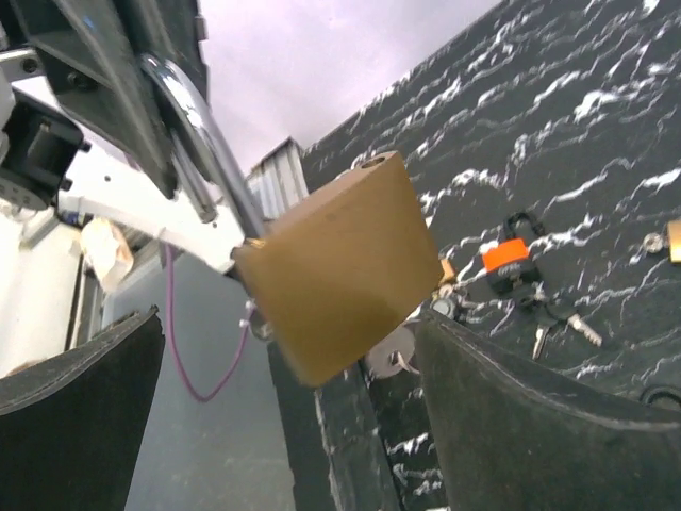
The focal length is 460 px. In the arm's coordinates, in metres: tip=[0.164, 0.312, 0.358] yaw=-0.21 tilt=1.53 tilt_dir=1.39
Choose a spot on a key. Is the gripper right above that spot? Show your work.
Key: at (561, 309)
Where the gripper would land: (544, 484)
Offset right in the picture ≈ 0.061 m
Offset up in the picture ≈ 0.136 m
Picture right, in the arm's axes = (cos(yaw), sin(yaw)) = (cos(-0.21), sin(-0.21)) = (0.978, -0.208)
Picture up, in the arm's axes = (-sin(yaw), cos(yaw)) = (0.208, 0.978)
Move = offset right × picture right + offset up × picture up = 0.061 × (0.978, -0.208) + 0.136 × (0.208, 0.978) = (0.088, 0.120) m
New position = tip + move = (0.164, 0.312) + (0.088, 0.120) = (0.252, 0.432) m
Length of the move = √(0.088² + 0.120²) = 0.149 m
Lined up (within 0.02 m)? 0.149 ≥ 0.02, so no
